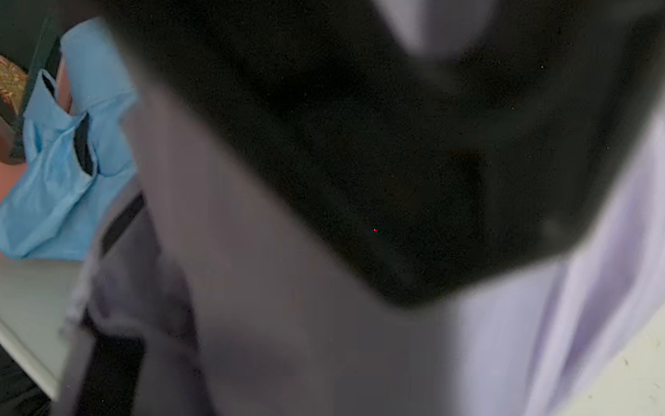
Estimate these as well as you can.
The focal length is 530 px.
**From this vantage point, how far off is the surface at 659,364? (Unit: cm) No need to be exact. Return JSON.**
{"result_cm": 18}

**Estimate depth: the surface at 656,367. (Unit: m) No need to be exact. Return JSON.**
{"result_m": 0.18}

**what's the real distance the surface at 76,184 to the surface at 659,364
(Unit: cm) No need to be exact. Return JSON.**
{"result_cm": 21}

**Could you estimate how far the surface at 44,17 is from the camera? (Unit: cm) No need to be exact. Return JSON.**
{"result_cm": 29}

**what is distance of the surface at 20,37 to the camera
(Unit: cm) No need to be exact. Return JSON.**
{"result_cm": 30}

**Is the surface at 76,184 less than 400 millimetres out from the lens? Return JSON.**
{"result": true}

